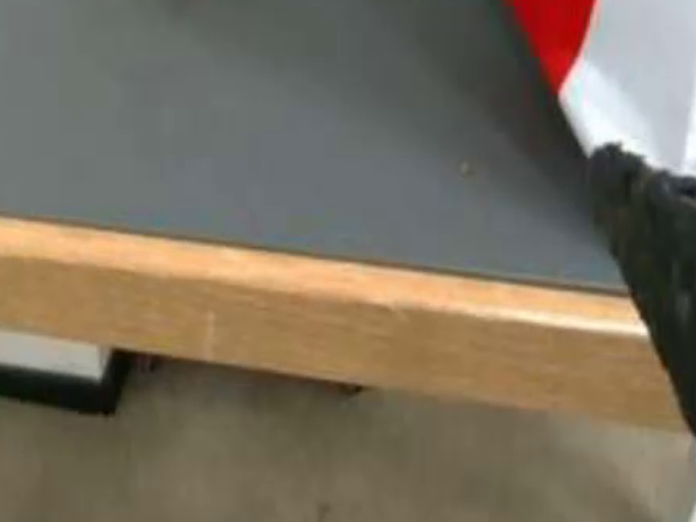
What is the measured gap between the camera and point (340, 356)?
0.707 ft

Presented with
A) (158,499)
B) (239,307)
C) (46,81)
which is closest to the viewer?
(239,307)

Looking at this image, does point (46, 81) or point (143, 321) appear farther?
point (46, 81)

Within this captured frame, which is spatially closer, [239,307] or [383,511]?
[239,307]

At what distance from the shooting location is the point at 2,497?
1102mm

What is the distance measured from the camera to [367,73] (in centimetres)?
29.8

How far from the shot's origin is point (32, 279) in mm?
213

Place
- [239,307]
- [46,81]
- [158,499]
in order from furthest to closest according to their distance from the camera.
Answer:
1. [158,499]
2. [46,81]
3. [239,307]

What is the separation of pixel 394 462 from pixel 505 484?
0.531 feet

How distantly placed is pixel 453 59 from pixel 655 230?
0.198 metres

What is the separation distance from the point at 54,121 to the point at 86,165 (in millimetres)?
30

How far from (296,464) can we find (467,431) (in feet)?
0.909

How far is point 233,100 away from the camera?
281 mm

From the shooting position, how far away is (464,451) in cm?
125.5

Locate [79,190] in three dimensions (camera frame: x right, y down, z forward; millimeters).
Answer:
(-84, -16, 233)

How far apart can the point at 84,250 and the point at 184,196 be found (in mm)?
36

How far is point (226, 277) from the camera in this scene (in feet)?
0.681

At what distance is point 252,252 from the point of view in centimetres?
21.8

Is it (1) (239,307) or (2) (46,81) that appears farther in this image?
(2) (46,81)

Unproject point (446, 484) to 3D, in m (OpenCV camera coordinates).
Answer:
(0.140, 0.246, 1.211)

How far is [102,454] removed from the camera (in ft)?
3.826

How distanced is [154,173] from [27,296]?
0.167ft

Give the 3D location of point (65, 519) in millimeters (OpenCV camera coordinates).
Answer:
(-408, 283, 1092)
